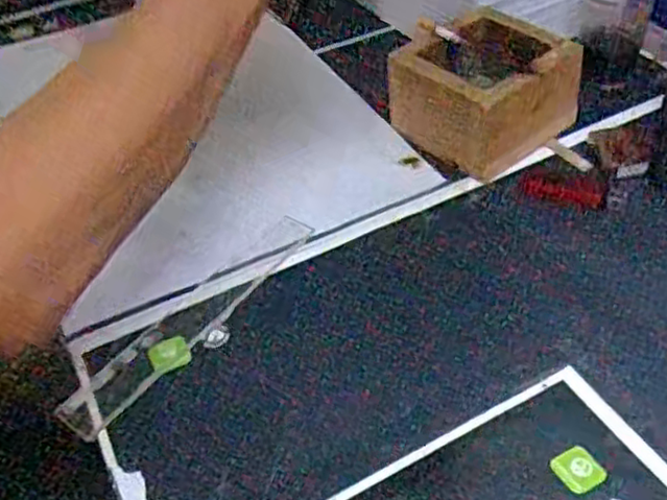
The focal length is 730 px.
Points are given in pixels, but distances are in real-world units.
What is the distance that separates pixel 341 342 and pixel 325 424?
6.9cm

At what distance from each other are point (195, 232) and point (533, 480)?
0.320 meters

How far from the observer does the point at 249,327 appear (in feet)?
1.716

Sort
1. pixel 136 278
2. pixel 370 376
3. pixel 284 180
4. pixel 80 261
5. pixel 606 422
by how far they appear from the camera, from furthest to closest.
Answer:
1. pixel 284 180
2. pixel 136 278
3. pixel 370 376
4. pixel 606 422
5. pixel 80 261

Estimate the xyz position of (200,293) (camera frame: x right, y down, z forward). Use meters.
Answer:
(-0.097, 0.032, 0.546)

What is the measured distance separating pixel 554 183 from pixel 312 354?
10.03 inches

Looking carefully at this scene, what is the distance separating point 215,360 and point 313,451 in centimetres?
10.4

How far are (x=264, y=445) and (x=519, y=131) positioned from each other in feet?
1.116

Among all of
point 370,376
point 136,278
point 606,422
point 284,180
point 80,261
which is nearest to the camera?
point 80,261

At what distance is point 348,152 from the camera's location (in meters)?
0.660

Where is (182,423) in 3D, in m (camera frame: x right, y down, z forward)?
(-0.095, 0.109, 0.470)

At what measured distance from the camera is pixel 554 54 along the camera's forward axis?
0.605 metres

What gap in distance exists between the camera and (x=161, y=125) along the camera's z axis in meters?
0.366

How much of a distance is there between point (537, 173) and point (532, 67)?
8.8cm

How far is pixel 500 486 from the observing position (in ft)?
1.361

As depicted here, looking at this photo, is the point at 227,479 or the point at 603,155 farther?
the point at 603,155

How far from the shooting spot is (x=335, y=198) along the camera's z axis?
62.6 cm

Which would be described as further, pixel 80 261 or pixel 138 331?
pixel 138 331

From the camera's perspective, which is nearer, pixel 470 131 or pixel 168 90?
pixel 168 90

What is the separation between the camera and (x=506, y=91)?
588mm

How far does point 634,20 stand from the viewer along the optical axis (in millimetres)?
654

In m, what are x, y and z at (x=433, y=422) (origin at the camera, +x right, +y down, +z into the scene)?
(0.063, 0.108, 0.458)

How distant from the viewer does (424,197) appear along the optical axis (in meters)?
0.597
